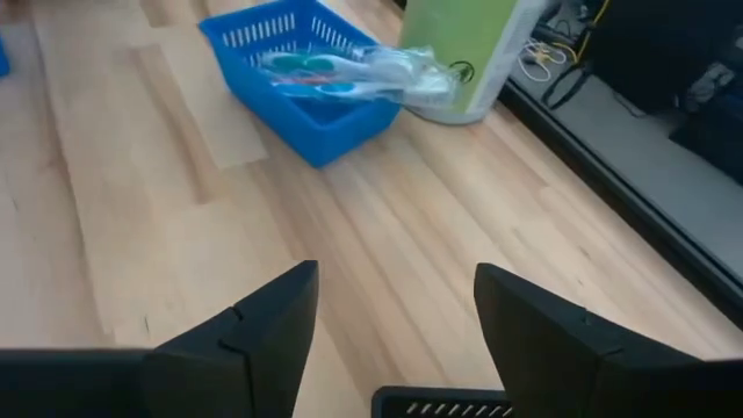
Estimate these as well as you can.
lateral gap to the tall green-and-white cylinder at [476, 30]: 3 in right
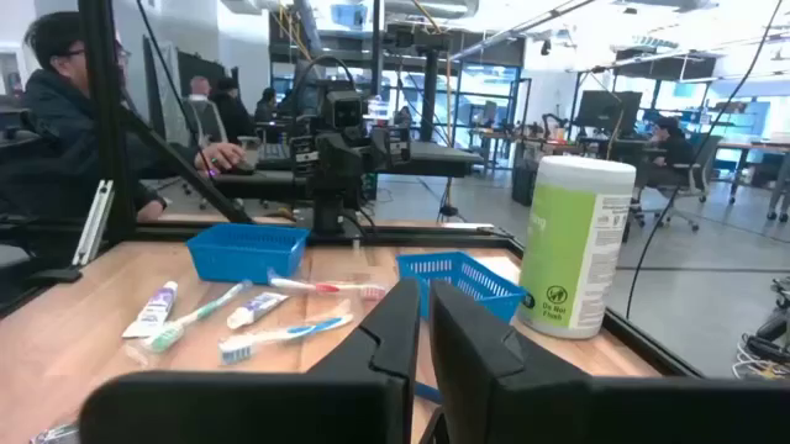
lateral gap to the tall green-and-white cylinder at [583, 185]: 8 in right
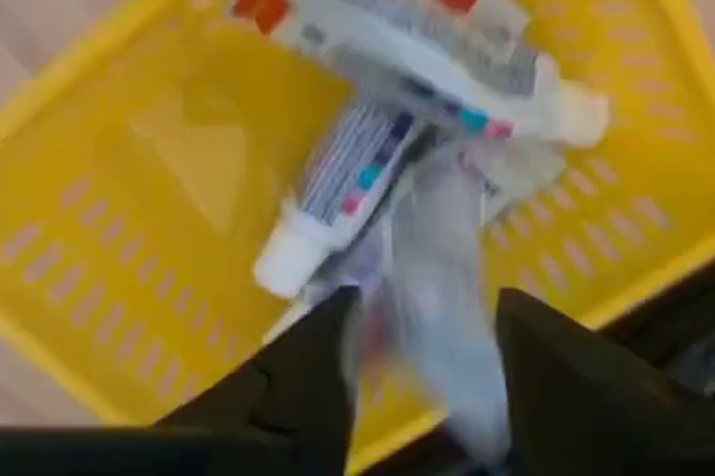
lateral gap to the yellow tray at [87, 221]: 3 in left
